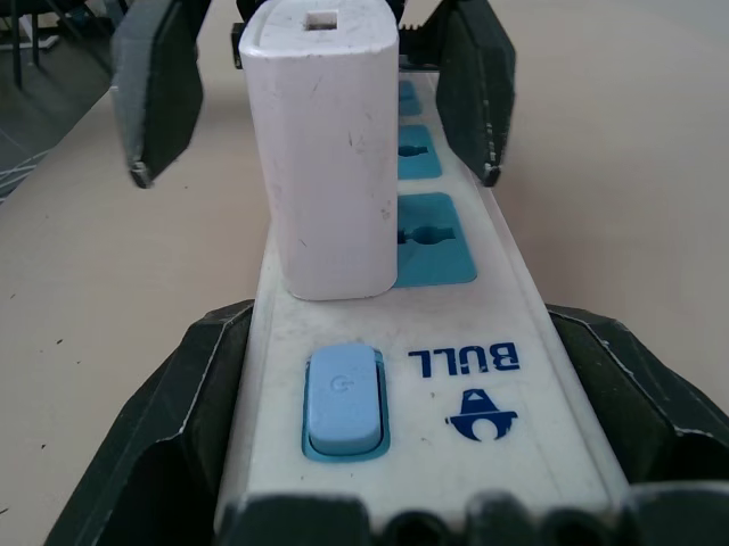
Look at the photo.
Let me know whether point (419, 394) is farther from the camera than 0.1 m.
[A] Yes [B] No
[B]
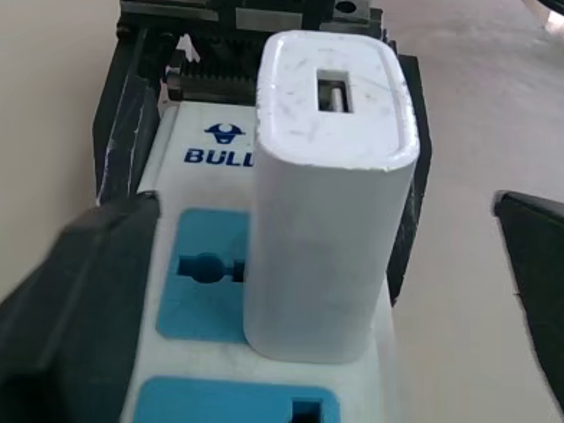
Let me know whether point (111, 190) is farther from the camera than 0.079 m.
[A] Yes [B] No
[A]
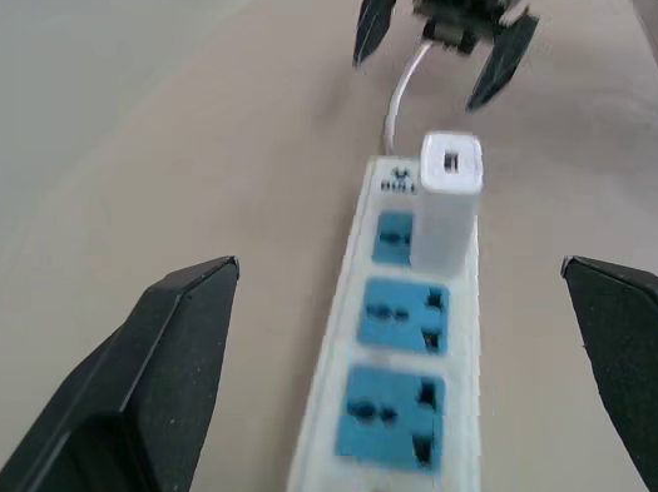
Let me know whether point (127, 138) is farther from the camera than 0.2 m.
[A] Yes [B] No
[A]
